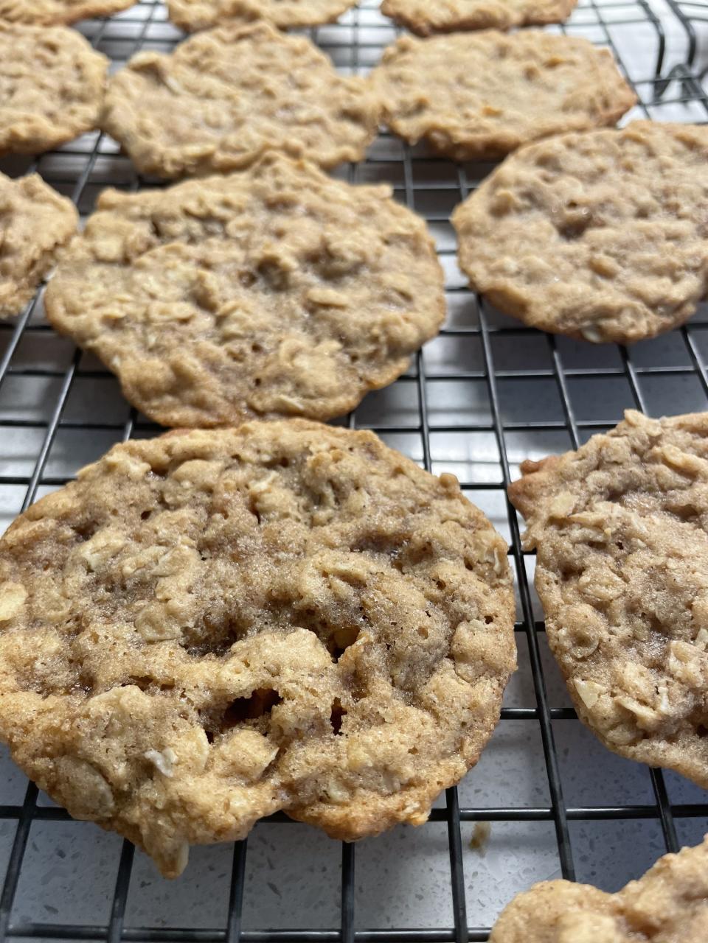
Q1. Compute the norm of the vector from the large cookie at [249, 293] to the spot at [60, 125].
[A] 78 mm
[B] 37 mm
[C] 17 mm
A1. [A] 78 mm

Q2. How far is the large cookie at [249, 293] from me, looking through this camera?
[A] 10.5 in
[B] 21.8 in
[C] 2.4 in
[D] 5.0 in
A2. [A] 10.5 in

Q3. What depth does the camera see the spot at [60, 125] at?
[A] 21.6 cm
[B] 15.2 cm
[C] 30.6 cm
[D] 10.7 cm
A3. [C] 30.6 cm

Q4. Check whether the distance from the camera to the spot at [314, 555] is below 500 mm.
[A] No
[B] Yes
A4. [B] Yes

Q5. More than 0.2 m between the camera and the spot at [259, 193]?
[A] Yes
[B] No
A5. [A] Yes

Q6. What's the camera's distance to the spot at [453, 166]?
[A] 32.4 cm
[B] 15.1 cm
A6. [A] 32.4 cm

